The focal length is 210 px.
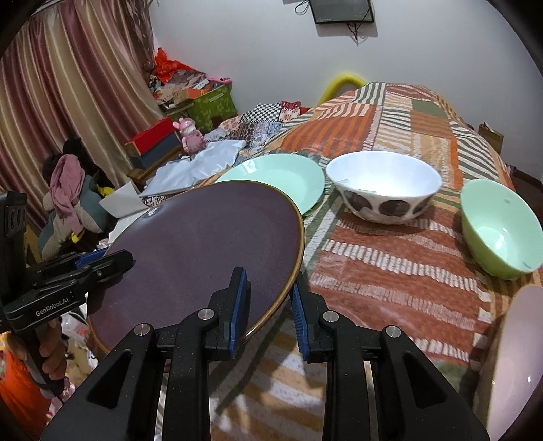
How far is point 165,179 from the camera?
78.5 centimetres

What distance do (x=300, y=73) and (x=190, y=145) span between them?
1004 millimetres

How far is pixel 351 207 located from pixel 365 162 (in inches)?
3.85

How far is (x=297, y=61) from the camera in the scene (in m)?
1.177

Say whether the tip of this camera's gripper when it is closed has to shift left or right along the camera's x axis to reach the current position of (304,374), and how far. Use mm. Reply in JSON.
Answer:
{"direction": "right", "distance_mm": 28}

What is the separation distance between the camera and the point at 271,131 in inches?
37.12

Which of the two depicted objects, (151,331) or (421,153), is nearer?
(151,331)

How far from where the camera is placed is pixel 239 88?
153.6 cm

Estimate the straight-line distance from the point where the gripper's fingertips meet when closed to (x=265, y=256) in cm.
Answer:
1.8

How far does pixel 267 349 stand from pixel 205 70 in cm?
208.9

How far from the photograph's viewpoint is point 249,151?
0.830 m

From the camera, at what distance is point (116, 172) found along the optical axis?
4.230ft

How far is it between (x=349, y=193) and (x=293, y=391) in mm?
182

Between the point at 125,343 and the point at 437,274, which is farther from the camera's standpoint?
the point at 437,274

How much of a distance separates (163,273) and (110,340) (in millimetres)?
74

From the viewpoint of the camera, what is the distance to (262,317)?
0.333 ft

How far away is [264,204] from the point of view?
0.171 m

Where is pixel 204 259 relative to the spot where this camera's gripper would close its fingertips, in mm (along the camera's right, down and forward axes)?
(-48, -10, 27)

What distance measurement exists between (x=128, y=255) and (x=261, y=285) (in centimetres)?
13.2

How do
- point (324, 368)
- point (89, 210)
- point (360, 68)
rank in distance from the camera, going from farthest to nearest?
point (360, 68)
point (89, 210)
point (324, 368)

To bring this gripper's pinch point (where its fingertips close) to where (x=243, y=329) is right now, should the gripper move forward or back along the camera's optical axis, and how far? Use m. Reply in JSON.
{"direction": "back", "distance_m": 0.031}

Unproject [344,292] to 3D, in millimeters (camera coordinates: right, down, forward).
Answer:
(67, 57, 162)

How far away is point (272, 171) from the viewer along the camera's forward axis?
34.5 cm

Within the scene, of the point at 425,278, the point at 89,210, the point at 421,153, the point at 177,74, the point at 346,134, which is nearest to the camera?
the point at 425,278

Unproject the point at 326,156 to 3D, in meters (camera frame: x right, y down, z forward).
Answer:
(0.115, -0.128, 0.366)

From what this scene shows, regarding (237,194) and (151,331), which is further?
(237,194)

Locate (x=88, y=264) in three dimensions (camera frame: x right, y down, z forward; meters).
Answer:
(-0.150, 0.033, 0.129)
